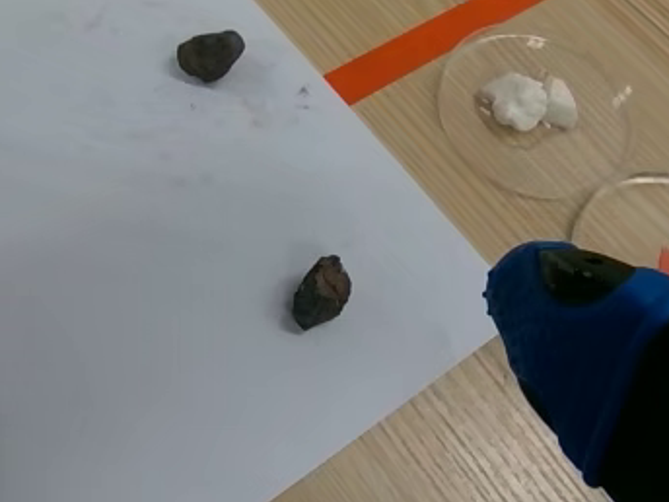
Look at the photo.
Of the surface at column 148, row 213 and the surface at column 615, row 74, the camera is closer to the surface at column 148, row 213.
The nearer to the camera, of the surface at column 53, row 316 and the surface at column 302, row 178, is the surface at column 53, row 316.
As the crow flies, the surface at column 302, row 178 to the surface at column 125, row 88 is 9 centimetres.
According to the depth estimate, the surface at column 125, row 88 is 32 centimetres from the camera.
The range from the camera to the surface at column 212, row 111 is 33 centimetres.
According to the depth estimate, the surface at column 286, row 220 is 31 centimetres from the camera.
